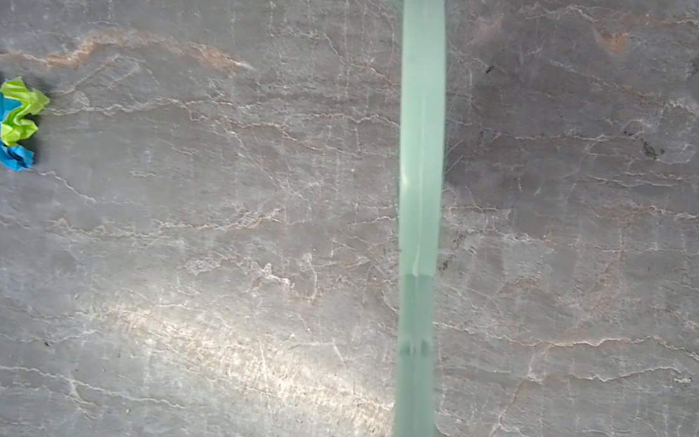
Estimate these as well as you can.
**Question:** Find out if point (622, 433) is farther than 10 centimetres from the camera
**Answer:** yes

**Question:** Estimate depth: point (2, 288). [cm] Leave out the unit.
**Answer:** 29.2

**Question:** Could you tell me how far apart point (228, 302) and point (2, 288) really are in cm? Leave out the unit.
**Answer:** 13.8

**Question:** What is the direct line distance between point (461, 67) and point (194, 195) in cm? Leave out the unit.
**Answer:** 17.7

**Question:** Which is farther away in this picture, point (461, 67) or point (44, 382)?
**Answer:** point (44, 382)

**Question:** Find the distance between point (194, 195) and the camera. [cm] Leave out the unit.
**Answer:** 27.5

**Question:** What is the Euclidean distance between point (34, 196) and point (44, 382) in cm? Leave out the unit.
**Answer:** 10.7

